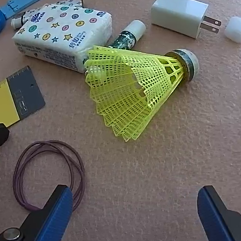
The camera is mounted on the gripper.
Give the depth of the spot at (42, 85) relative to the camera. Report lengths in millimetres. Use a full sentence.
Seen from the camera, the spot at (42, 85) lies at a depth of 185 mm.
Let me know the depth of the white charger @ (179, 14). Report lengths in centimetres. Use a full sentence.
The camera is separated from the white charger @ (179, 14) by 18.3 cm.
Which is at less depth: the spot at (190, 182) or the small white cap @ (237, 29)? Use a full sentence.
In this photo, of the spot at (190, 182) and the small white cap @ (237, 29), the one closer to the camera is the spot at (190, 182).
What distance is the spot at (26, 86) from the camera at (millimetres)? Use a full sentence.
The distance between the lens and the spot at (26, 86) is 184 mm.
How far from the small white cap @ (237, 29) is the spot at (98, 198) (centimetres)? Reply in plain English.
Straight-line distance, the spot at (98, 198) to the small white cap @ (237, 29): 19.2 cm.
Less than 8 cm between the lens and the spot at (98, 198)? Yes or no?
No.
